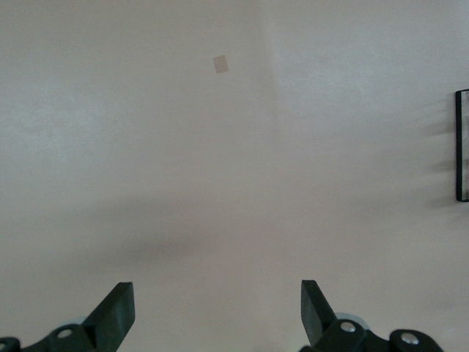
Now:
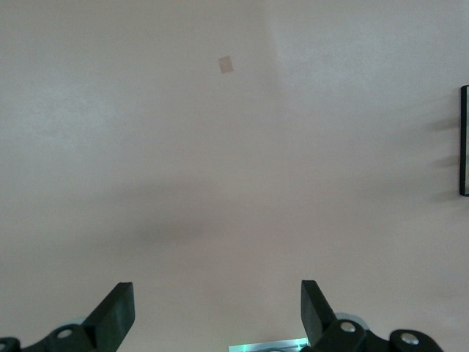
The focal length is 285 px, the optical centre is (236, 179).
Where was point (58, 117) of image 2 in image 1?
[43, 114]
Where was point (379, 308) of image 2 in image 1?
[377, 319]
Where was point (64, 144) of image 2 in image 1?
[48, 142]
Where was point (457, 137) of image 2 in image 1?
[453, 142]
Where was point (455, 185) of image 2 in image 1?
[452, 191]
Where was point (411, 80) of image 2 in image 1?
[407, 84]
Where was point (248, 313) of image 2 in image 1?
[241, 325]
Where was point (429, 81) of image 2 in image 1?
[424, 86]
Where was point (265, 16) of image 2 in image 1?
[261, 16]
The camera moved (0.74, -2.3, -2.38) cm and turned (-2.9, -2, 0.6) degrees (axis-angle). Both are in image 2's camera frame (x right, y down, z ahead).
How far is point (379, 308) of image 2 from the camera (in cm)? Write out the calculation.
Match in image 1: (377, 319)
Lens distortion: small
Without the rotation = (377, 319) rotated by (2.9, 2, -0.6) degrees = (388, 302)
Disparity in x = 388 - 379 = 9 px, too small to triangulate
Depth by eye ≈ 65.2 cm
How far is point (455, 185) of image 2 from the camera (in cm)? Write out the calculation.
Match in image 1: (452, 191)
Lens distortion: small
Without the rotation = (452, 191) rotated by (2.9, 2, -0.6) degrees = (468, 174)
Disparity in x = 468 - 455 = 13 px
Pixels from centre = 468 - 236 = 232 px
Depth = (focal length × move right - pixels from centre × move ahead) / disparity = (285 × 0.74 - 232 × (-2.38)) / 13 = (210.9 - (-552.16)) / 13 = 763.06 / 13 = 58.7 cm
